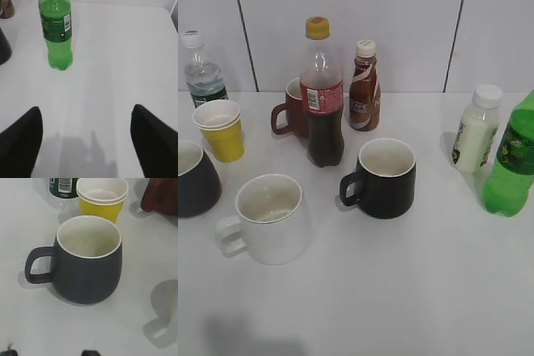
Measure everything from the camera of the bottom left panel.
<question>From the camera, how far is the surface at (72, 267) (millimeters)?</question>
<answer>Estimated at 399 millimeters.</answer>
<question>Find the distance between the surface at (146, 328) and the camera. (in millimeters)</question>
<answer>About 431 millimeters from the camera.</answer>
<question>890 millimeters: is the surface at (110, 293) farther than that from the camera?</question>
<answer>no</answer>
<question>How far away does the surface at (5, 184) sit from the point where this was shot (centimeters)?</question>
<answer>Estimated at 63.3 centimeters.</answer>
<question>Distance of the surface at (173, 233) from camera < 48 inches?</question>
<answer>yes</answer>
